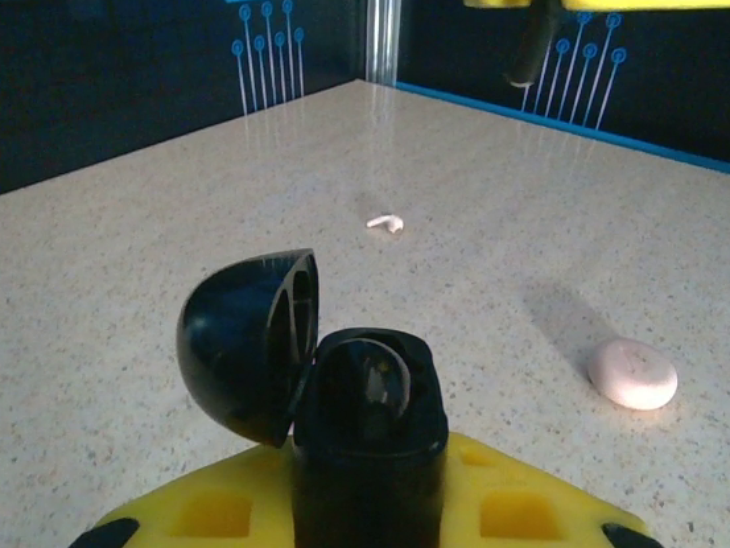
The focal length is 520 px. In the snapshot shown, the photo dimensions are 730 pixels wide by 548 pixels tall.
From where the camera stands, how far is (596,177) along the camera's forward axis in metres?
0.56

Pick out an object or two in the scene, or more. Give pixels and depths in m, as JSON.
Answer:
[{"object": "puck", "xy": [632, 373], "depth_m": 0.299}, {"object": "black charging case", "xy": [367, 490], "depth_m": 0.057}]

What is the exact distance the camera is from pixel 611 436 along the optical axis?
286mm

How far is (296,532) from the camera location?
63mm

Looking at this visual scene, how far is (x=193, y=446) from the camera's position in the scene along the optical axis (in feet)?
0.90

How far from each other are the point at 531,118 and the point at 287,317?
0.76m

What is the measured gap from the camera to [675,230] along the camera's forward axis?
473 millimetres

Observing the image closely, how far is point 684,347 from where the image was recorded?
1.132 ft

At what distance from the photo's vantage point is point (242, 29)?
65.2cm

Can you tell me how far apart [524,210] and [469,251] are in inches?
3.92

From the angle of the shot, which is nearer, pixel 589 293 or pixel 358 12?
pixel 589 293

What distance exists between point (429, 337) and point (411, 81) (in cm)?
63.1

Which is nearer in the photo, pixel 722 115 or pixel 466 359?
pixel 466 359

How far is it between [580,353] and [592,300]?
0.06 metres

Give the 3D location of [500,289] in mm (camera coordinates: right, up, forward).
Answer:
(104, -12, 394)

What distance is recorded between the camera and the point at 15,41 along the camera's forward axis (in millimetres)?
467

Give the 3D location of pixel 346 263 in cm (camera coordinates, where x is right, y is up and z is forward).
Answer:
(-1.5, 0.9, 41.8)

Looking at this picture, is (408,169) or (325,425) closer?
(325,425)
